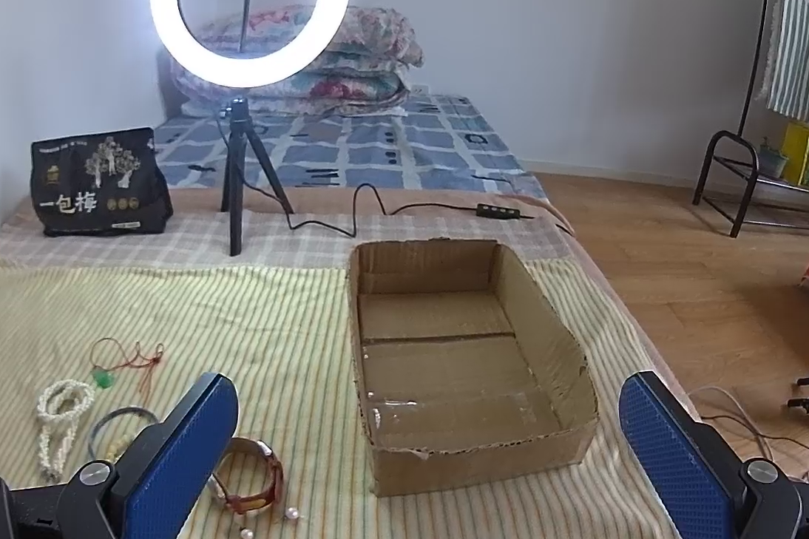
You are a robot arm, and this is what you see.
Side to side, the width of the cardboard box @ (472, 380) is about 19.2 cm.
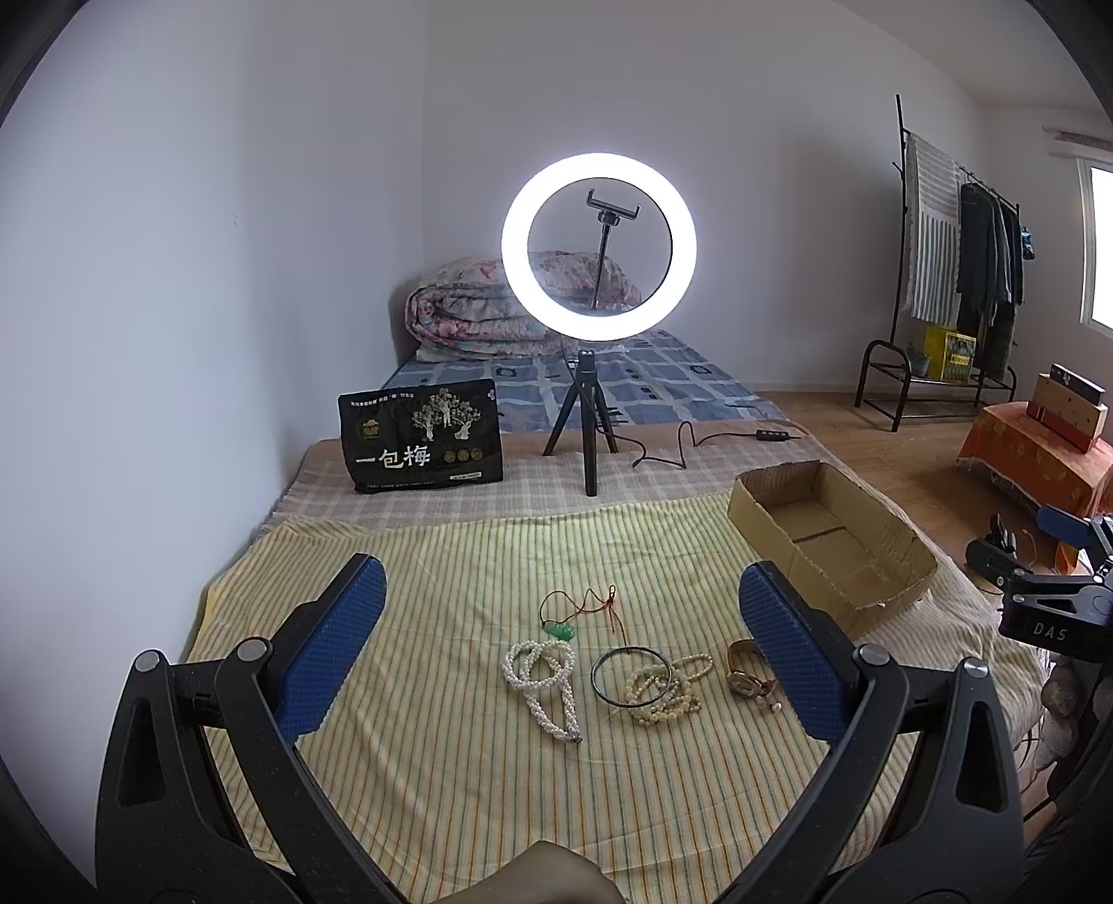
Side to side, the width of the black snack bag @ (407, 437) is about 14.8 cm.
